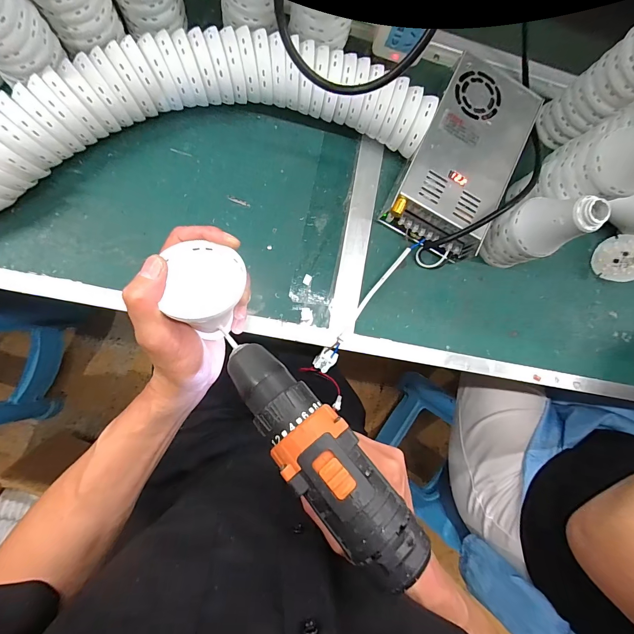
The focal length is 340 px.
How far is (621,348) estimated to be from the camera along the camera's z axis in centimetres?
46.4

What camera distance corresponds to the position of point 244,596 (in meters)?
0.210

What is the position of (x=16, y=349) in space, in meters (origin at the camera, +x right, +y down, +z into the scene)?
(-0.916, 0.099, 1.035)

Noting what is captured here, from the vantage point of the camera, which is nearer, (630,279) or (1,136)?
(1,136)

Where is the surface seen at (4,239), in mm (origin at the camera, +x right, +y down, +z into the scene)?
(-326, -81, 354)

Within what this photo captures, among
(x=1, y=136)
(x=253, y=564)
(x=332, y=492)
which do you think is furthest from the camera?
(x=1, y=136)

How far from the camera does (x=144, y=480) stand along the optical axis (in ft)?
0.977

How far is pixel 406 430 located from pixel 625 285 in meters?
0.643

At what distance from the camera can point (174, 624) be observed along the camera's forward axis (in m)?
0.192

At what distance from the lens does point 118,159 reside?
37.3 cm

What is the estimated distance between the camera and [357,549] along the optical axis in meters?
0.207

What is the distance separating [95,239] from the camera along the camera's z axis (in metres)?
0.369

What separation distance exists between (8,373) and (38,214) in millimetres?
1008

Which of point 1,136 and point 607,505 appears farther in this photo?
point 607,505

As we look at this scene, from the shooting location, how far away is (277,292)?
15.56 inches

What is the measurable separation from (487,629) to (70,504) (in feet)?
1.292

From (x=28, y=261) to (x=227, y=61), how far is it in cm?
29.1

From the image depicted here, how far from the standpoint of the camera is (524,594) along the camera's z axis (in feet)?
1.674

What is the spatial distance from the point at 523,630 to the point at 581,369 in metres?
0.410

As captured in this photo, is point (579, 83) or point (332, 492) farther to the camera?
point (579, 83)

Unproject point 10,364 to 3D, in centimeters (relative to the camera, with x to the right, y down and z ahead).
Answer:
(-94.1, 14.5, 104.1)

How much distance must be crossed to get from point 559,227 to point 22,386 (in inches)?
43.90

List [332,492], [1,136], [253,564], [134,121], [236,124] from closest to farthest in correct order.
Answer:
1. [332,492]
2. [253,564]
3. [1,136]
4. [134,121]
5. [236,124]
